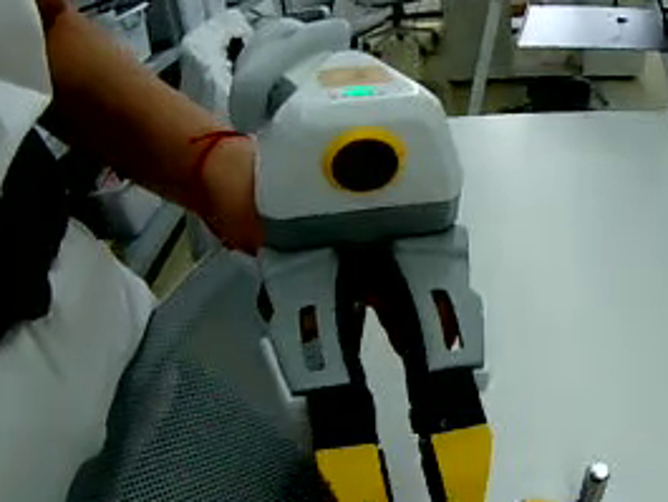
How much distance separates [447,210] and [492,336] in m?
0.281

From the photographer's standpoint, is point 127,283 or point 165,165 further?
point 127,283

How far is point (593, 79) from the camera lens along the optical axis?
2.766 metres

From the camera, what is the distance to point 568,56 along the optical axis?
282.4cm

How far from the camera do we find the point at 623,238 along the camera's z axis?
1.673 feet

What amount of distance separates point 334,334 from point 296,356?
0.016m

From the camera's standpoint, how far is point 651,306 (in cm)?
42.8

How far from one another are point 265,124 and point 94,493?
0.759 feet

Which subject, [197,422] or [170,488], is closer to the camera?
[170,488]

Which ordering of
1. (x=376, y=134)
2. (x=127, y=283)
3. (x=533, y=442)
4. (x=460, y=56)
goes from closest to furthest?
(x=376, y=134) < (x=127, y=283) < (x=533, y=442) < (x=460, y=56)

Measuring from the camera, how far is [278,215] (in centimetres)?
19.6

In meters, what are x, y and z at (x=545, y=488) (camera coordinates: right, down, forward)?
(0.141, 0.168, 0.325)

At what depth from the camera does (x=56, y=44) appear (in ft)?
1.019

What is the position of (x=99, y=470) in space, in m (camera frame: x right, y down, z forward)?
(-0.146, 0.126, 0.278)

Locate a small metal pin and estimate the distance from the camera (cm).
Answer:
(591, 485), 27.4 cm

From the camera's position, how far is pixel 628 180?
1.948 ft

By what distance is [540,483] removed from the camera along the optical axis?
329 mm

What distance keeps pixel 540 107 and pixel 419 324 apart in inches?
82.97
